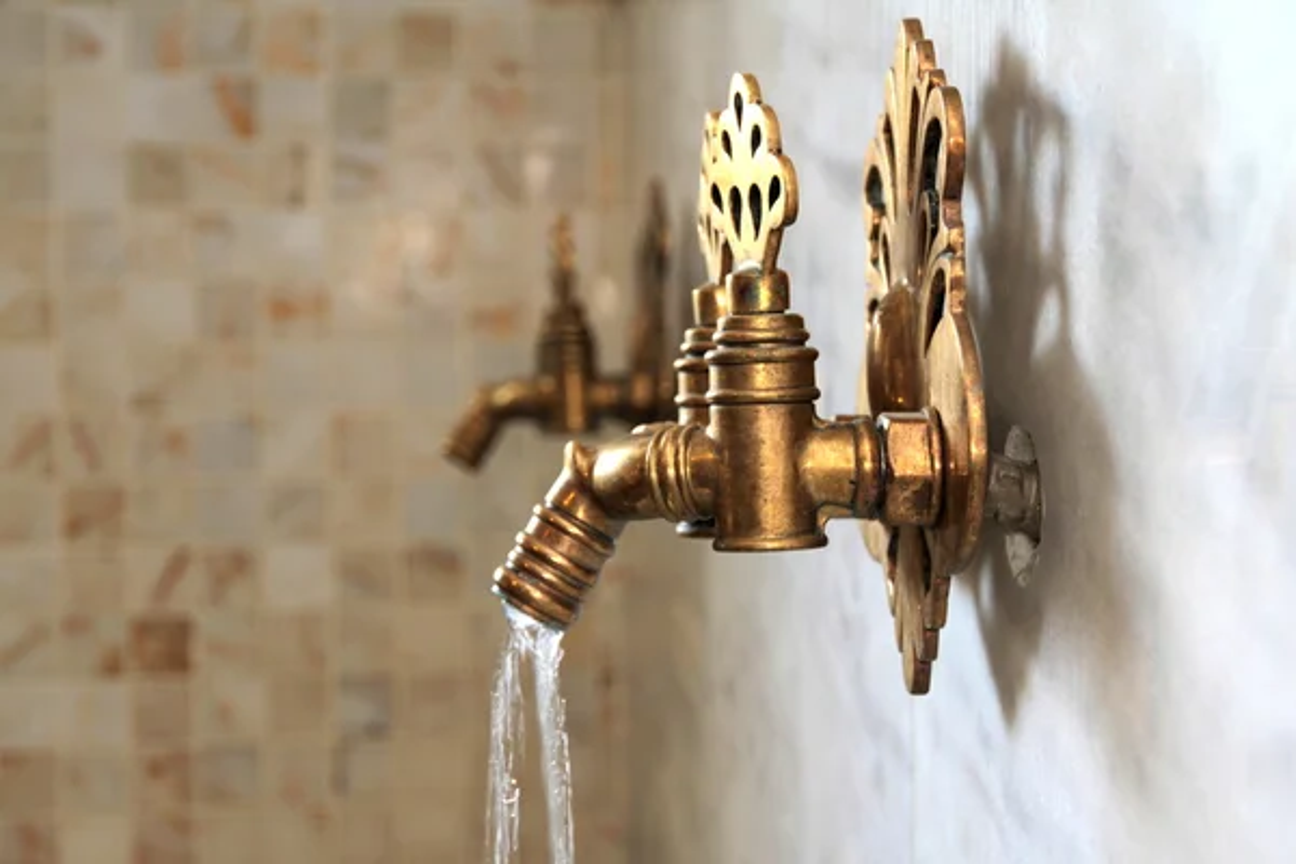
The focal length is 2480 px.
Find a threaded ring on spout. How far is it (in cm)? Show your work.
Pixel: (554, 567)
Edges: (525, 612), (582, 523)
Span in the image = sqrt((582 - 525)^2 + (612 - 523)^2) = 106 px
Physical span: about 2.6 cm
Distance = focal length * physical span / span in the image = 2480 * 2.6 / 106 = 60.8 cm
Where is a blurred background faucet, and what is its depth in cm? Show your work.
Pixel: (577, 361)
Edges: (474, 469), (668, 232)
Span in the image = sqrt((668 - 474)^2 + (469 - 232)^2) = 306 px
Physical span: about 16.2 cm
Distance = focal length * physical span / span in the image = 2480 * 16.2 / 306 = 131.3 cm
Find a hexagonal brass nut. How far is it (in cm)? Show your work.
Pixel: (910, 467)
Edges: (910, 413), (912, 523)
Span in the image = sqrt((912 - 910)^2 + (523 - 413)^2) = 110 px
Physical span: about 2.7 cm
Distance = focal length * physical span / span in the image = 2480 * 2.7 / 110 = 60.9 cm
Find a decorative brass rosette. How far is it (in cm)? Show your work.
Pixel: (925, 338)
Edges: (912, 20), (925, 687)
Span in the image = sqrt((925 - 912)^2 + (687 - 20)^2) = 667 px
Physical span: about 16.8 cm
Distance = focal length * physical span / span in the image = 2480 * 16.8 / 667 = 62.5 cm
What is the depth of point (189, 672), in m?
1.575
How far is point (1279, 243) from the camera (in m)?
0.479
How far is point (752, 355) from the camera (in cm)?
61.6
